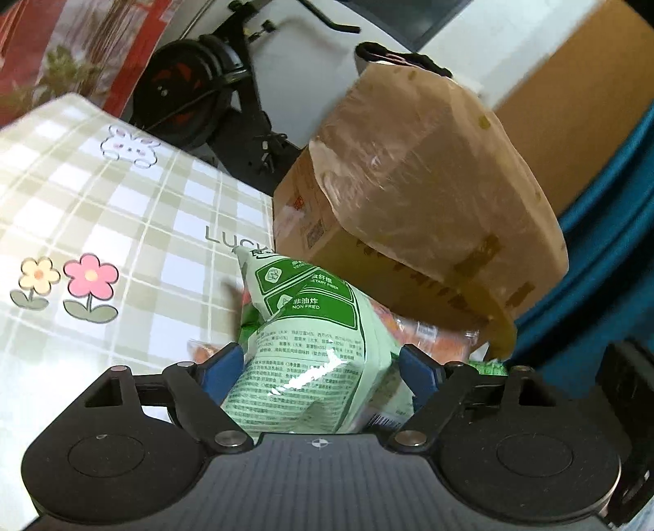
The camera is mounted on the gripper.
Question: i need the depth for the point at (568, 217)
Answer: 0.55 m

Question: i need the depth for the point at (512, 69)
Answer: 0.80 m

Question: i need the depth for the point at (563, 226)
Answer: 0.56 m

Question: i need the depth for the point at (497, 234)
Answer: 0.21 m

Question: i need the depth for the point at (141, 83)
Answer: 0.82 m

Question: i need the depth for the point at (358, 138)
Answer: 0.23 m

